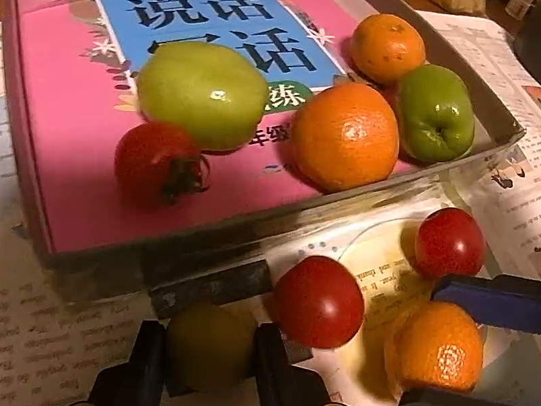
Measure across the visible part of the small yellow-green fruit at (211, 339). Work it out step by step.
Actual size: about 2.6 cm
Edge pixels: (211, 303), (212, 392)
Apparent size = sqrt((212 - 211)^2 + (392 - 303)^2) = 89 px
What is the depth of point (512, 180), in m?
0.21
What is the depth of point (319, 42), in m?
0.22
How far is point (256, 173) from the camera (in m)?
0.16
